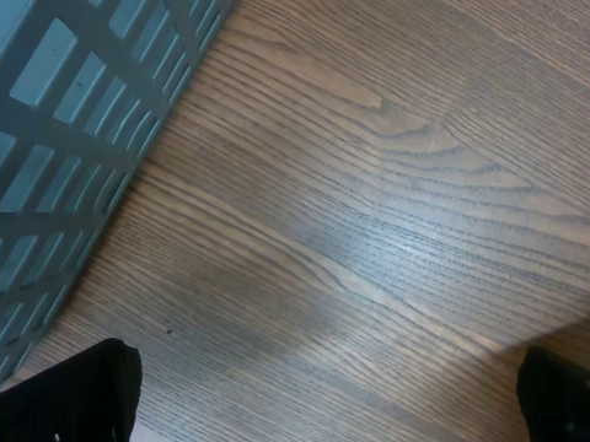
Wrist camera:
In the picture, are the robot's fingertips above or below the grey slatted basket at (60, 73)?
Below
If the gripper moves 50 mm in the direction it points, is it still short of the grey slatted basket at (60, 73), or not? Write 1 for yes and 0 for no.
1
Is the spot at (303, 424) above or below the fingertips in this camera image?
Below
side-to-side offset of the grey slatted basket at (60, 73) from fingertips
Left 86 mm
